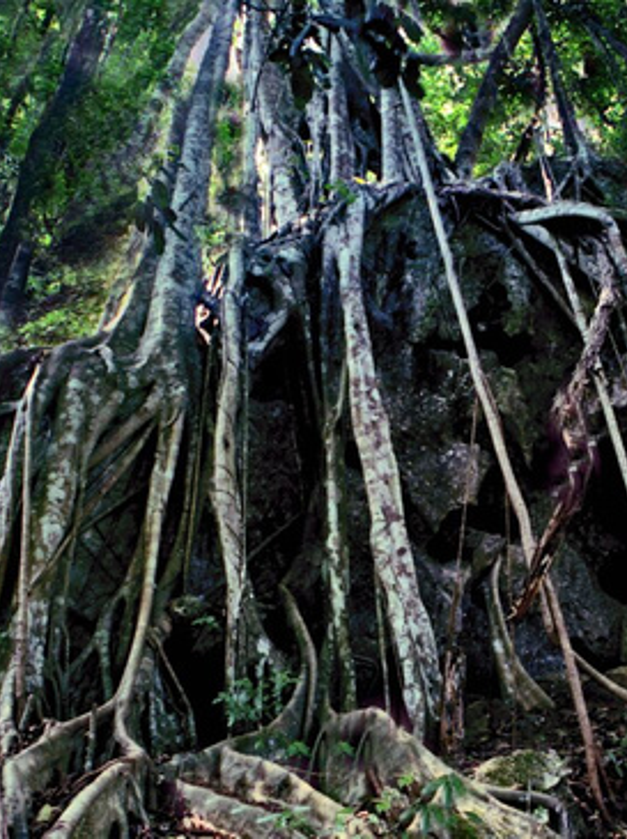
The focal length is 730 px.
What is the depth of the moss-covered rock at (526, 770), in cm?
248.6
